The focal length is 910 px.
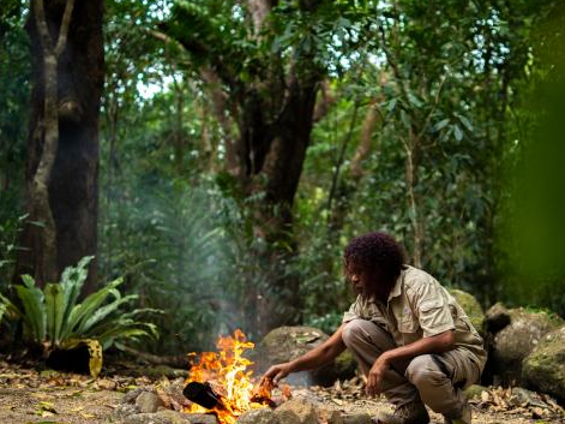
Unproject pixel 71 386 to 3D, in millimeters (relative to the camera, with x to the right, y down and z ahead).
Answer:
(-1307, 1078, 5696)

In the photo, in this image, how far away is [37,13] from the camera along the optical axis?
681 cm

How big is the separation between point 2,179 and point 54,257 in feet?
11.1

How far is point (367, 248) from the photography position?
13.7 feet

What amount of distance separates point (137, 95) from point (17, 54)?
5.63ft

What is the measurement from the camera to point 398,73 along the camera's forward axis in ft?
24.8

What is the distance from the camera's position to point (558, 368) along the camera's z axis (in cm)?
542

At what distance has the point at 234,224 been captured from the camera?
8.82 m

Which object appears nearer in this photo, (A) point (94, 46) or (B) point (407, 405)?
(B) point (407, 405)

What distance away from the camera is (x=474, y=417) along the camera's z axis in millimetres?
5164

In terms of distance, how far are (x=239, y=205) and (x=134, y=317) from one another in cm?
145

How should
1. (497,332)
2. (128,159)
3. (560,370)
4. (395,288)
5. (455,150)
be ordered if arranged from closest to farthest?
(395,288) → (560,370) → (497,332) → (455,150) → (128,159)

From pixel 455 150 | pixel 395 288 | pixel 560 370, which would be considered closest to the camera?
pixel 395 288

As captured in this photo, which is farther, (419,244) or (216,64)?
(216,64)

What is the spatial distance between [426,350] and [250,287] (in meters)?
4.78

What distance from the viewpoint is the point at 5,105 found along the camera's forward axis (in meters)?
8.64

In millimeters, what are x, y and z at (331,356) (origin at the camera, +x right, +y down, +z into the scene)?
(238, 697, 4403)

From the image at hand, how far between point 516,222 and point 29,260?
7067 mm

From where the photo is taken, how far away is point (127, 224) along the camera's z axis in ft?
31.0

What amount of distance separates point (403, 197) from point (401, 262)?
428 centimetres

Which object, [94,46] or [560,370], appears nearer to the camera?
[560,370]

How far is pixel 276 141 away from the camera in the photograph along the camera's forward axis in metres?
9.51

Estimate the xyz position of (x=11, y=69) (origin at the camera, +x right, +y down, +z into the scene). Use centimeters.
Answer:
(-259, -136, 888)
